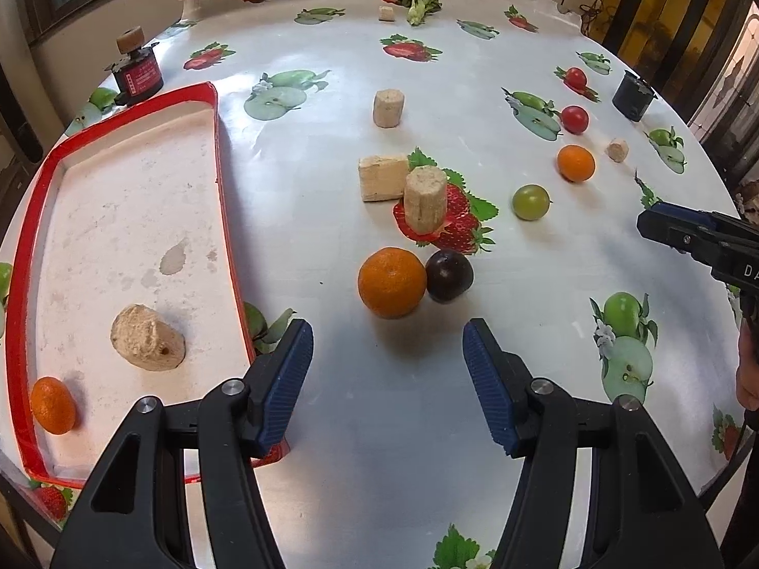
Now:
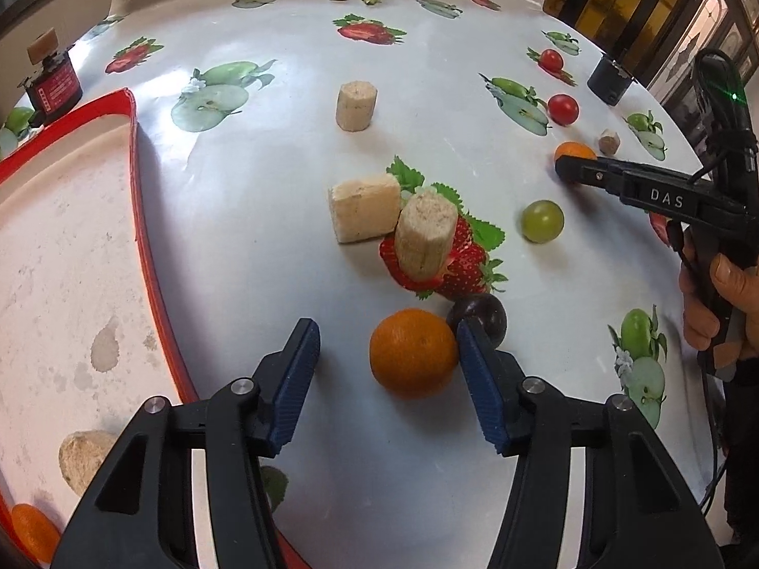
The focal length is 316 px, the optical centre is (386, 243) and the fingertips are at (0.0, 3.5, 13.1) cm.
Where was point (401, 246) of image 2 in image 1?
[406, 203]
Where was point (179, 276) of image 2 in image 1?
[242, 216]
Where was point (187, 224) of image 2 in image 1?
[252, 183]
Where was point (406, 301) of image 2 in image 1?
[403, 245]
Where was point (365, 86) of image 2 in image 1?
[395, 93]
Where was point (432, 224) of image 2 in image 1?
[426, 185]
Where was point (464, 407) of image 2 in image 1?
[435, 335]
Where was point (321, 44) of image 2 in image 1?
[369, 59]
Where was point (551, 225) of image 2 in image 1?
[537, 205]
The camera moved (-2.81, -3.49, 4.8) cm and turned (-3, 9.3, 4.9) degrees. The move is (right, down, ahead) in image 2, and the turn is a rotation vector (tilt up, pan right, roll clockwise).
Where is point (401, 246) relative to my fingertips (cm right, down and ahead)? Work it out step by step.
In image 1: (406, 203)
Lens distortion: small
With the camera's turn undone = (406, 203) rotated by (3, -9.3, -4.9) degrees = (350, 186)
Shift in y = 186 - 246 = -60 px
Pixels from centre = 186 - 243 = -57 px
Depth = (focal length · move down - pixels from centre · move ahead) / shift = (316 · (-3.49) - (-57) · 4.8) / (-60) = (-1102.84 - (-273.6)) / (-60) = -829.24 / (-60) = 13.8 cm
Right of the camera = (x - centre x) · depth / focal length = (401 - 386) · 13.8 / 316 = 0.7 cm
Down from the camera = (y - centre y) · depth / focal length = (246 - 243) · 13.8 / 316 = 0.1 cm
Offset = (right, down, depth) - fingertips = (0.7, 0.1, 13.8) - (0.0, 3.5, 13.1) = (0.7, -3.4, 0.7) cm
Between the fingers? no
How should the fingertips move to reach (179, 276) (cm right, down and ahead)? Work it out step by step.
In image 1: (242, 216)
Lens distortion: too large to triangulate
Depth by eye ≈ 12.7 cm
Right of the camera ≈ -9.9 cm
Down from the camera ≈ 1.5 cm
Offset = (right, down, depth) - fingertips = (-9.9, 1.5, 12.7) - (0.0, 3.5, 13.1) = (-9.9, -2.0, -0.4) cm
Between the fingers? no
